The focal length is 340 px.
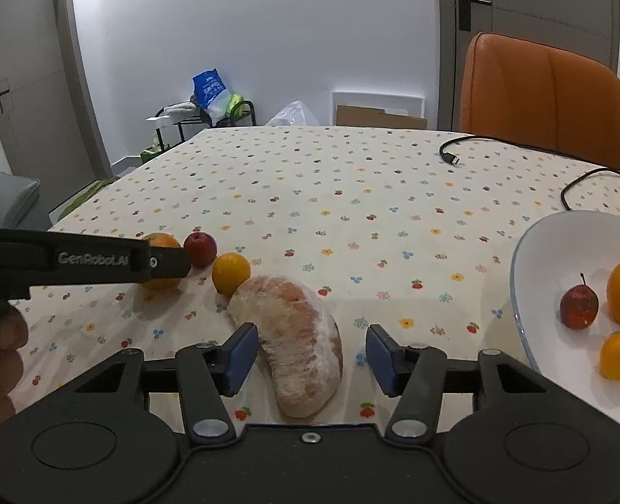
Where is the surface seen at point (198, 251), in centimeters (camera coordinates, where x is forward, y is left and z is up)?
(22.4, 7.6, 0.1)

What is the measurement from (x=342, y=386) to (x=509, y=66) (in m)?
0.55

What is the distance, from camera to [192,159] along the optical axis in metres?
0.41

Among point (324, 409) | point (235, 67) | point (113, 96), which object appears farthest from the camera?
point (113, 96)

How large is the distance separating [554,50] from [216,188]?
65.8cm

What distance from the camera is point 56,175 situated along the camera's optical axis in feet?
6.69

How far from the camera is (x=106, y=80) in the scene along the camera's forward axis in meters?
2.04

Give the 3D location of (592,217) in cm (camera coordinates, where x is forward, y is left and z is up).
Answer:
(17.5, -19.8, 2.4)

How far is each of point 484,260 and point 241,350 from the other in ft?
0.57

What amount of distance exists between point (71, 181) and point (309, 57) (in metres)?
2.07

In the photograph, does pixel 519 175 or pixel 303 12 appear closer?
pixel 519 175

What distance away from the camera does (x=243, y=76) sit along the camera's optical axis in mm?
1691

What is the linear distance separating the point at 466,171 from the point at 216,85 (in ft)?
5.70

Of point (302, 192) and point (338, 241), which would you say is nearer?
point (338, 241)

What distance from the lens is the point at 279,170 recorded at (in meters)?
0.35

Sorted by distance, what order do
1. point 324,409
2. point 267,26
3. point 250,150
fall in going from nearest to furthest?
1. point 324,409
2. point 250,150
3. point 267,26

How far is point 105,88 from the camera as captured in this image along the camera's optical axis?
2.08 meters

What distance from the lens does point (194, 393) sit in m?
0.07

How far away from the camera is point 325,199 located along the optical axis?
290 mm

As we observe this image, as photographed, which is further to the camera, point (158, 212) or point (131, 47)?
point (131, 47)

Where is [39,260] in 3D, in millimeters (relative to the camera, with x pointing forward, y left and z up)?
(91, 95, -3)

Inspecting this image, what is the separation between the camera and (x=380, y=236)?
0.24m

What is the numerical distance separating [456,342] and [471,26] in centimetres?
154.1
